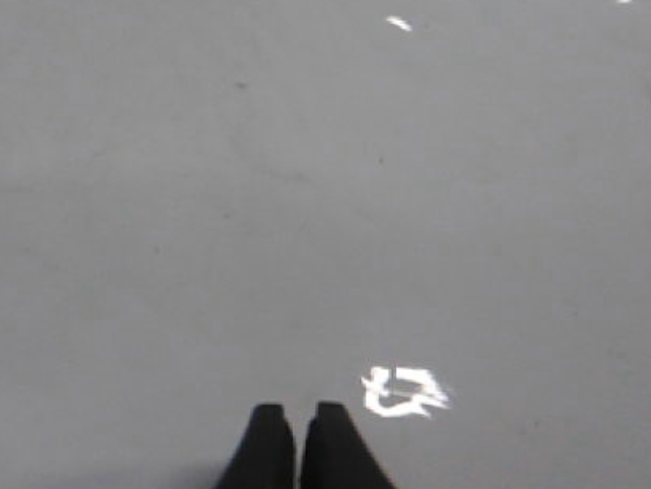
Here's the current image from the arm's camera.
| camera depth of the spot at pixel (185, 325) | 5.7 in. |
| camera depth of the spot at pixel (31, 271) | 5.8 in. |
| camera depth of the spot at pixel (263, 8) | 6.0 in. |
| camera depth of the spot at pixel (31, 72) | 5.9 in. |
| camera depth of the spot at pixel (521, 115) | 5.9 in. |
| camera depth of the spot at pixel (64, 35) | 6.0 in. |
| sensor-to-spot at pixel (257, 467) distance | 3.6 in. |
